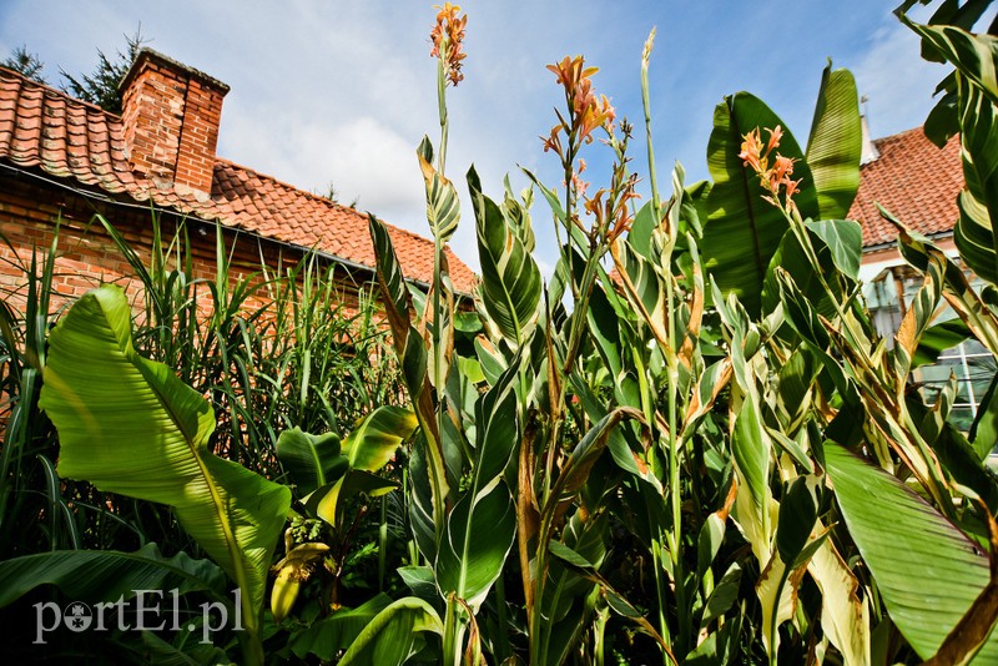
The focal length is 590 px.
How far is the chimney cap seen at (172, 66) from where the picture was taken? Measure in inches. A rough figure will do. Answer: About 194 inches
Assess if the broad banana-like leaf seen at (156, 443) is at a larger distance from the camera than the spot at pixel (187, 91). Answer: No
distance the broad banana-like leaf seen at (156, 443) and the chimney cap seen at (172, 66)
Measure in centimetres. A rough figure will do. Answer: About 475 centimetres
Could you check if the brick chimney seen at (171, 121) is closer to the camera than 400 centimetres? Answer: No
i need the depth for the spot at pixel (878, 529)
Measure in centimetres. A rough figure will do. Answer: About 121 centimetres
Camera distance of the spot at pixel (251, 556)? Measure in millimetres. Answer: About 1416 millimetres
